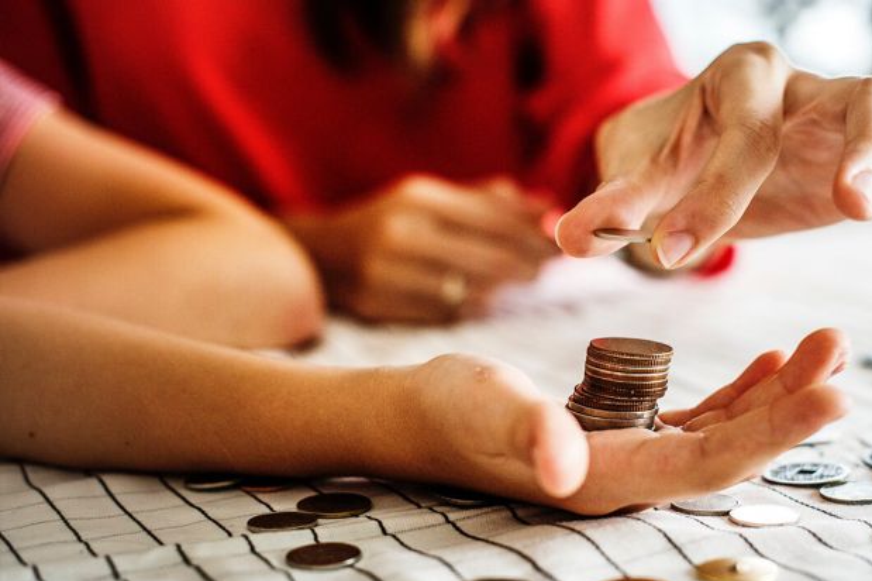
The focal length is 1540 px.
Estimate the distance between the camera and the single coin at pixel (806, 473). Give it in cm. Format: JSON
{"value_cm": 51.1}
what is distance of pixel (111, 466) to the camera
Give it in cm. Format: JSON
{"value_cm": 51.9}
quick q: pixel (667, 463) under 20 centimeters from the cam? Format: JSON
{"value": false}
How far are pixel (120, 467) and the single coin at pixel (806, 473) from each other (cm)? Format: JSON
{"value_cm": 23.0}
